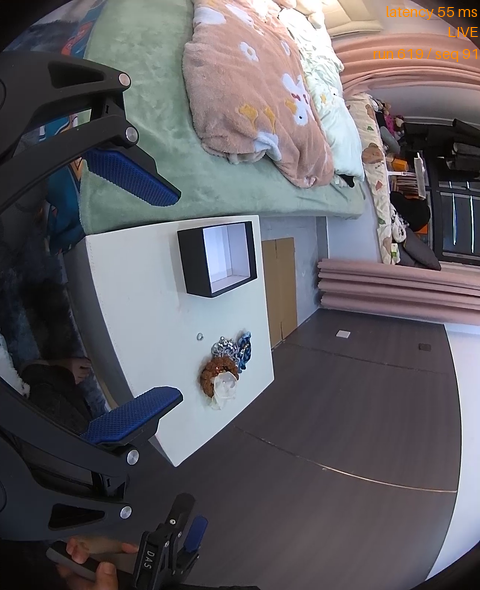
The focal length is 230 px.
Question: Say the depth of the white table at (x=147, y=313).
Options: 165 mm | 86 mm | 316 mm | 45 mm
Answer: 316 mm

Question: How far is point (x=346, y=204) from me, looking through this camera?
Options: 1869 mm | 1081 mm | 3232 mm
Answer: 1081 mm

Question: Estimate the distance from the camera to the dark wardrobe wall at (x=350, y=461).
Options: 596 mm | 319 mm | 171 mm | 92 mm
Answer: 596 mm

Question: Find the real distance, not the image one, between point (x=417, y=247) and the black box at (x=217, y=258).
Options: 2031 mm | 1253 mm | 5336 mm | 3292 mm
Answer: 2031 mm

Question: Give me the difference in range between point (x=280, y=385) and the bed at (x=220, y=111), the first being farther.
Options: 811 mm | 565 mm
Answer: 811 mm

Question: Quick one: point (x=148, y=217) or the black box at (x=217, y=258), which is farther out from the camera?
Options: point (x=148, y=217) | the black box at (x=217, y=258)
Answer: the black box at (x=217, y=258)

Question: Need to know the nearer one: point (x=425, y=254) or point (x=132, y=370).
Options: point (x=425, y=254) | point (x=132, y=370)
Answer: point (x=132, y=370)

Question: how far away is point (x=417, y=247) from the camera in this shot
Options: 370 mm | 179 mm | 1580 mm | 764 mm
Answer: 1580 mm

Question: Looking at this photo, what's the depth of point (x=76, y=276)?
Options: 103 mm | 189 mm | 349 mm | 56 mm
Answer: 349 mm

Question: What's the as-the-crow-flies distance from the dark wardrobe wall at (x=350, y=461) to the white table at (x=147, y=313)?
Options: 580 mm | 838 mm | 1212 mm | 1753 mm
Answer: 838 mm

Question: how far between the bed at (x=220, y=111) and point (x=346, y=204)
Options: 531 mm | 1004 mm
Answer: 1004 mm

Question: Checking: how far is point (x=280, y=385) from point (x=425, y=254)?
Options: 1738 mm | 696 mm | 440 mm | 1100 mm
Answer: 1738 mm

